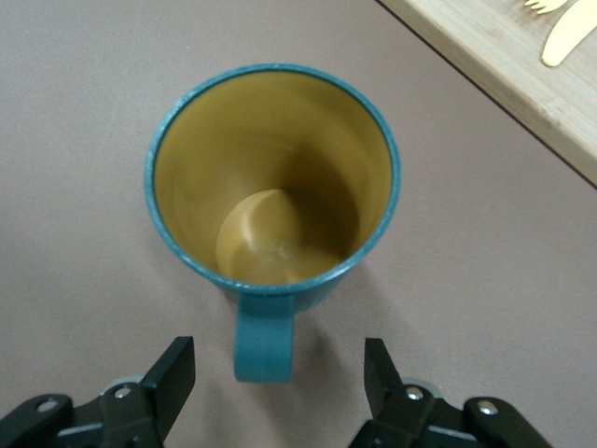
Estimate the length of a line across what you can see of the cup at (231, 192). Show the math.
True size ≈ 7.1 cm
Edges: (151, 142), (349, 268)
Size in the image = √((349 - 151)² + (268 - 142)²) = 235 px
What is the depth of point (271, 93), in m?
0.134
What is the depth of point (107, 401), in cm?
10.8
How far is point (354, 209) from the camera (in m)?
0.178
